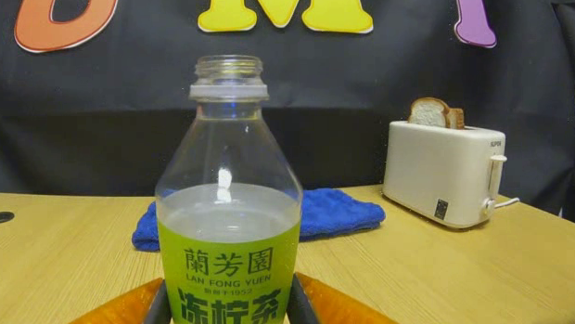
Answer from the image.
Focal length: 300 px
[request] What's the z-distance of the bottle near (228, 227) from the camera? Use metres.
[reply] 0.095 metres
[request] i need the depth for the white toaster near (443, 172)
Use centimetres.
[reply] 39.0 centimetres
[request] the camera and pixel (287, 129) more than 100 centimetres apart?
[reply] nope
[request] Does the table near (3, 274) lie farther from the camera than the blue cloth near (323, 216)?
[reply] nope
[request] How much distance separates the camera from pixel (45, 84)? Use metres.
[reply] 0.423 metres
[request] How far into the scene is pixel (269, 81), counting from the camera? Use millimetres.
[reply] 506 millimetres
